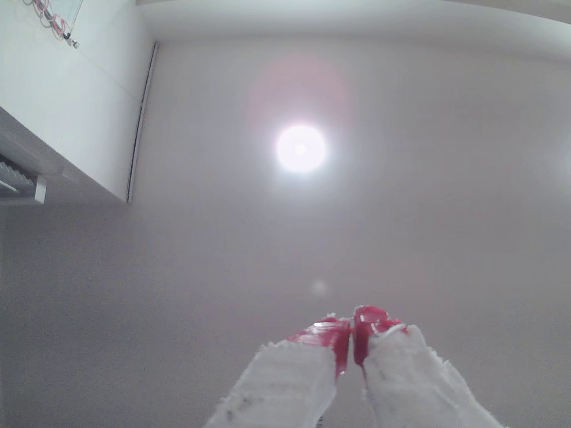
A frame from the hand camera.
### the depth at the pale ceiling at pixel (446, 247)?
About 85.0cm from the camera.

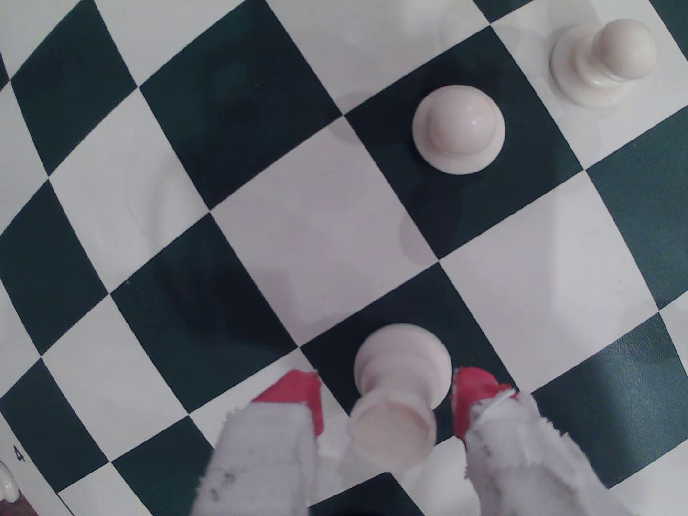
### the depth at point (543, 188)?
About 12.0cm from the camera.

